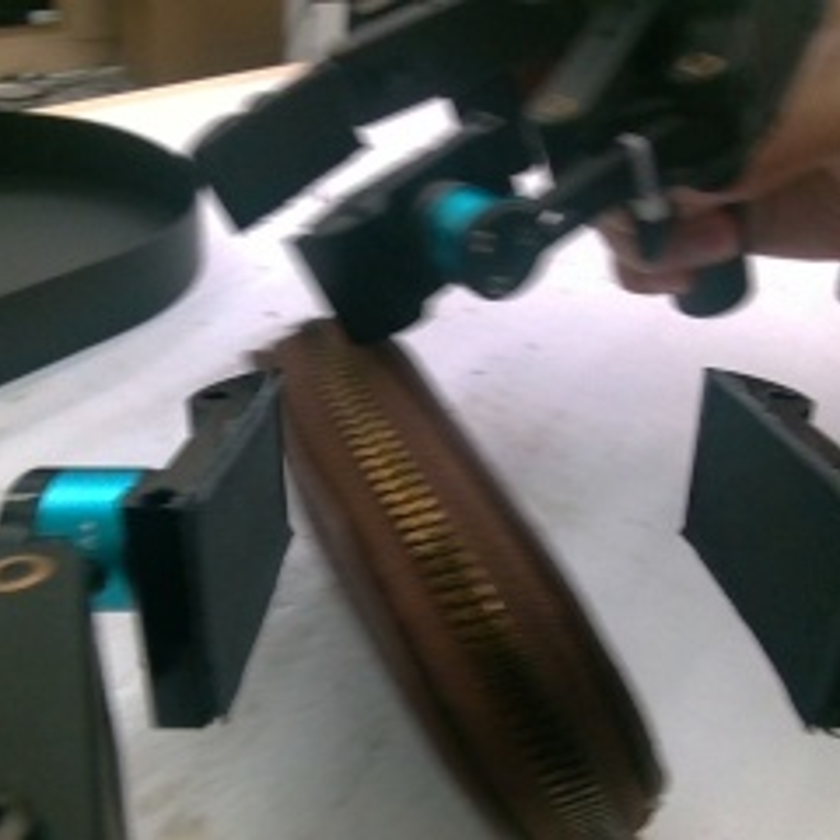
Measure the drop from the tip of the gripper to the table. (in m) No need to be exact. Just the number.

0.08

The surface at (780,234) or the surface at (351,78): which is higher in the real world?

surface at (351,78)

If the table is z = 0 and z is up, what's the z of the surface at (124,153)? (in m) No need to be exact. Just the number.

0.02

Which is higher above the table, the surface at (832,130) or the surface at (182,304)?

surface at (832,130)

